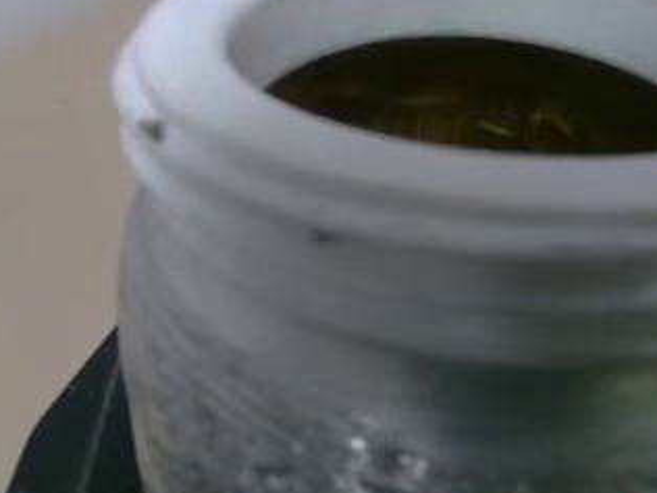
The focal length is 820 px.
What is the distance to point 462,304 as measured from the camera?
0.080m

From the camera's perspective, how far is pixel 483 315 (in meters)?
0.079

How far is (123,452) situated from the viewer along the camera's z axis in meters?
0.066

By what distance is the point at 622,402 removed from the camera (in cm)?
7.1

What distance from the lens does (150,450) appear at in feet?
0.217

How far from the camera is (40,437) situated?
66 millimetres

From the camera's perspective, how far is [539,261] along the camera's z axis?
0.085 metres

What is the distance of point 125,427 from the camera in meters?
0.068
